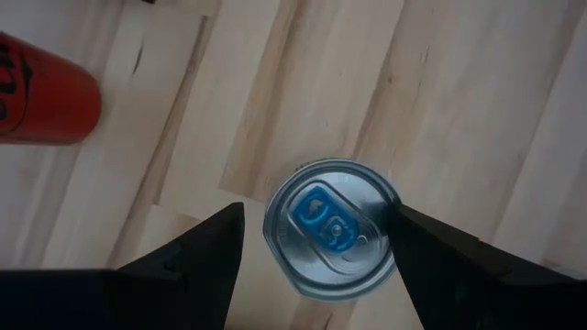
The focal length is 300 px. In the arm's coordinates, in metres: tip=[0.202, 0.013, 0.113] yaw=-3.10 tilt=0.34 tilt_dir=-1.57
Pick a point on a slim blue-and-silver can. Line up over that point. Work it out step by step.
Slim blue-and-silver can: pixel (332, 228)
Going straight down, the gripper lands at: (321, 218)
Gap right in the image: about 0.005 m
Gap up in the image: about -0.004 m
Image right, in the arm's axes = (cos(yaw), sin(yaw)) = (cos(-3.10), sin(-3.10)) = (-0.999, -0.042)
Image up, in the arm's axes = (-sin(yaw), cos(yaw)) = (0.042, -0.999)
Move = gap right * image right + gap up * image up = 0.005 * (-0.999, -0.042) + (-0.004) * (0.042, -0.999) = (-0.005, 0.004) m
Target = tip + move = (0.202, 0.013) + (-0.005, 0.004) = (0.197, 0.017) m
Length of the move = sqrt((-0.005)^2 + 0.004^2) = 0.006 m
Lined up before moving (within 0.02 m)? 0.006 < 0.02, so yes
